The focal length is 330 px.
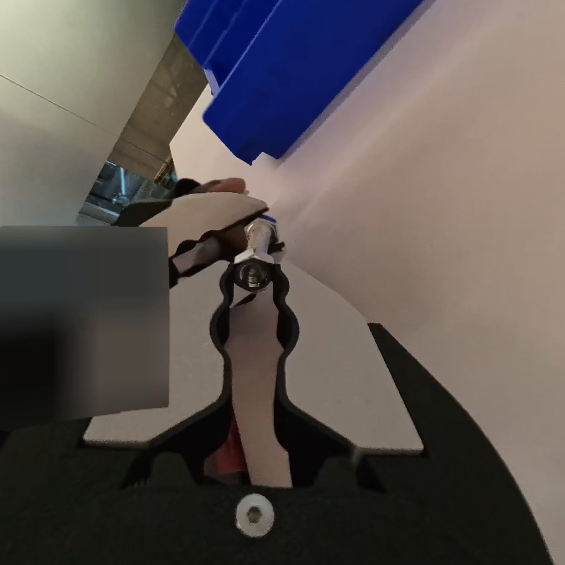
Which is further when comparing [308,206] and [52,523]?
[308,206]

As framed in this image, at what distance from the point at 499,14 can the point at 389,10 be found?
80 mm

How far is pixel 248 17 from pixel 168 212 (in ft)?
1.14

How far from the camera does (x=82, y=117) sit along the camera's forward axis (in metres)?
1.12

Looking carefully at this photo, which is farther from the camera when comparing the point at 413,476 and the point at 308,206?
the point at 308,206

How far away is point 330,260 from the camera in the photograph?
280mm

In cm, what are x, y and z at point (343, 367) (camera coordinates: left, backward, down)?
(-1.4, -7.9, 2.0)

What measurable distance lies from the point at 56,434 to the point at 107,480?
0.02 m

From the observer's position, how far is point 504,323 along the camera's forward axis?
0.19 m

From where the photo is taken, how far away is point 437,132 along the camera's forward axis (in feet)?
0.80

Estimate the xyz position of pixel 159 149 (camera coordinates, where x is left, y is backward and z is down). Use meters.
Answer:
(0.539, -1.381, -0.576)

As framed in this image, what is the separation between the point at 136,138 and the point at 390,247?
4.464 feet

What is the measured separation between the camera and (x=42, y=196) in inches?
48.83

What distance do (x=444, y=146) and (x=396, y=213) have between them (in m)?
0.05

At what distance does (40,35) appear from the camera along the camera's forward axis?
0.93 meters

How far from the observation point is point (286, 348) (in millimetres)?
88

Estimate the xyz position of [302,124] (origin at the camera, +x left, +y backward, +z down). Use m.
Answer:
(-0.018, -0.328, -0.155)

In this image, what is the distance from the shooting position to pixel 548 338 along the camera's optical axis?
178 millimetres

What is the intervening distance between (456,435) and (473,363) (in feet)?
0.49

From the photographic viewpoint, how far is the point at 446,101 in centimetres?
24.5
